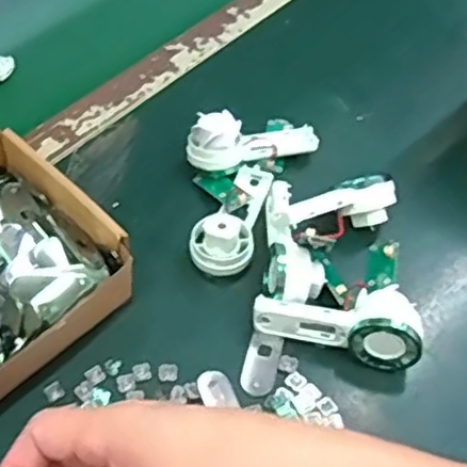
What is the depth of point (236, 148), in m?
0.473
